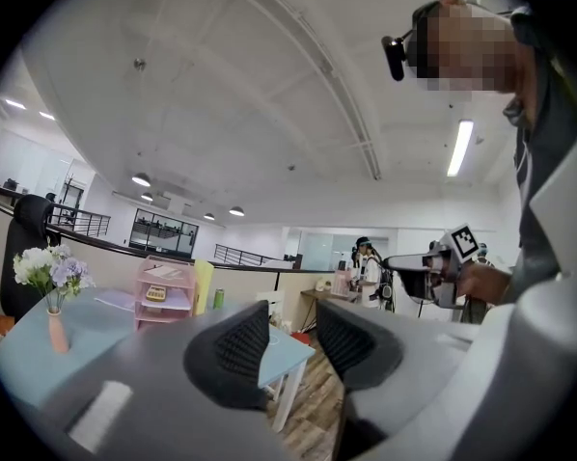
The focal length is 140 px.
Now find how far the point at (276,144) is from the point at (418,200). (in meters) Number only.
Answer:
3.63
For this image, determine the depth of the point at (178,155). (in meters) Number only.
Answer:
3.68
Of the point at (212,170) and the point at (219,103), which lies nearer to the camera?
Answer:
point at (219,103)
please estimate depth for the point at (236,113)
(in meters) Number only.
Answer:
2.36
what depth is the point at (292,160) at
(in meters) Number only.
Answer:
3.74
Any idea how far the point at (212,170) is from the point at (219,103) (meters)? Number only.
Answer:
2.80
